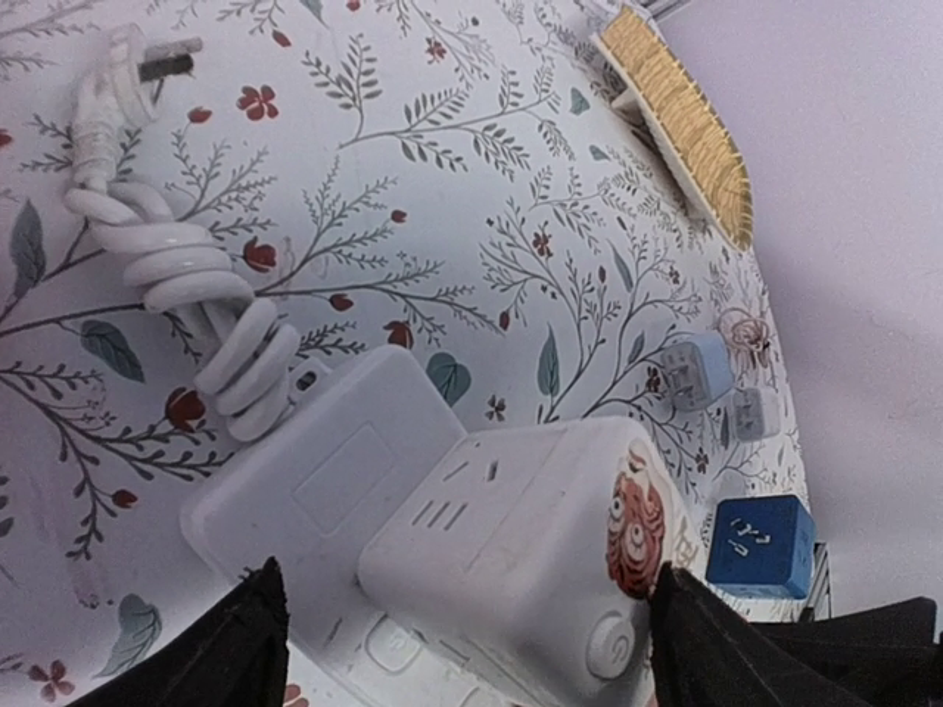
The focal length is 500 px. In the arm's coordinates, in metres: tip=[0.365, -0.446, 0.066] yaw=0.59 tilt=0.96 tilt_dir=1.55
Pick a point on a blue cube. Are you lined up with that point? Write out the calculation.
Blue cube: at (763, 533)
Where the gripper would land if lowered vertically: (468, 600)
Offset right in the picture ~ 0.261 m
Offset up in the picture ~ -0.015 m, after correcting for the viewing angle (in raw pixels, the point is above the landing spot)
Picture right, in the arm's axes = (cos(yaw), sin(yaw)) = (cos(0.59), sin(0.59)) = (0.831, 0.556)
Picture up, in the arm's axes = (-sin(yaw), cos(yaw)) = (-0.556, 0.831)
Move = offset right * picture right + offset up * picture up = 0.261 * (0.831, 0.556) + (-0.015) * (-0.556, 0.831) = (0.225, 0.133) m
Goal = tip + move = (0.365, -0.446) + (0.225, 0.133) = (0.590, -0.313) m
Length of the move = sqrt(0.225**2 + 0.133**2) = 0.261 m
Lined up (within 0.02 m)? 0.261 >= 0.02, so no
